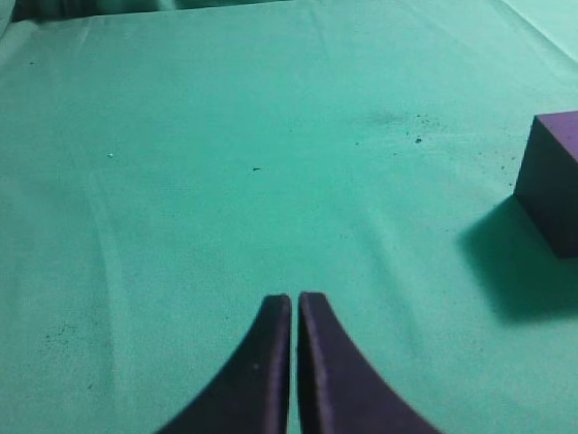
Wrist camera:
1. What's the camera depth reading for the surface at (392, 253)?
31.8 centimeters
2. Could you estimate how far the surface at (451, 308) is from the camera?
28.4 centimeters
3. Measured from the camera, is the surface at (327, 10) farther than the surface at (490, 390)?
yes
